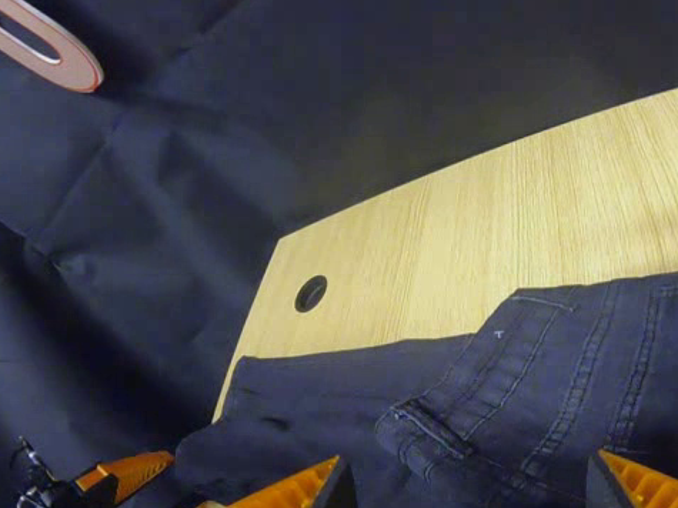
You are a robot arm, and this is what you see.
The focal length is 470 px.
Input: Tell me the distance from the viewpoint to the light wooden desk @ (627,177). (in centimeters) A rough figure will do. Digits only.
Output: 30
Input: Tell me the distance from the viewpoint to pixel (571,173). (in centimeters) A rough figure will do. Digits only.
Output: 35
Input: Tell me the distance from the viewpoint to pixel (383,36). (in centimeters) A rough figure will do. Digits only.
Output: 36
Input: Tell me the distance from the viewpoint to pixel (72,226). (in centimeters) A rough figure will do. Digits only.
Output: 61
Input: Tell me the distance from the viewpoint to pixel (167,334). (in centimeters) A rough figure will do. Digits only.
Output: 73
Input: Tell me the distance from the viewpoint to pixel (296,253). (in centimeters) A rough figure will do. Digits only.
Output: 60
